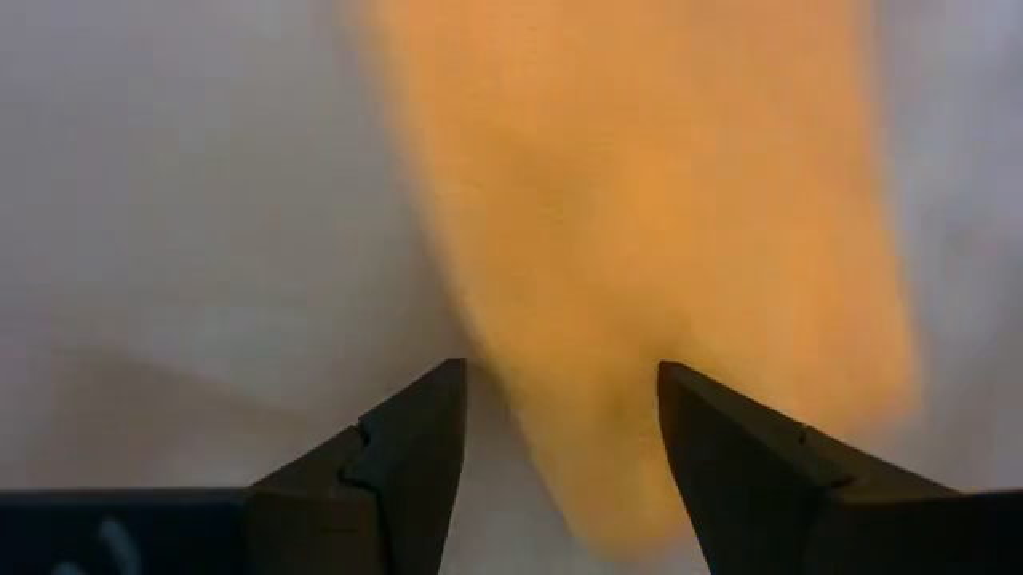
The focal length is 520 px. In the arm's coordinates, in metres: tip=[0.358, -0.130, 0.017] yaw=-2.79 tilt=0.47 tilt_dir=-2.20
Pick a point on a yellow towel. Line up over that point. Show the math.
Yellow towel: at (636, 136)
Going straight down, the gripper lands at: (548, 375)
Gap right in the image: about 0.020 m
Gap up in the image: about 0.054 m
Image right, in the arm's axes = (cos(yaw), sin(yaw)) = (cos(-2.79), sin(-2.79)) = (-0.939, -0.344)
Image up, in the arm's axes = (-sin(yaw), cos(yaw)) = (0.344, -0.939)
Move = gap right * image right + gap up * image up = 0.020 * (-0.939, -0.344) + 0.054 * (0.344, -0.939) = (0.000, -0.058) m
Target = tip + move = (0.358, -0.130) + (0.000, -0.058) = (0.358, -0.188) m
Distance to move = sqrt(0.000^2 + (-0.058)^2) = 0.058 m
Lined up already (within 0.02 m)? 0.058 >= 0.02, so no
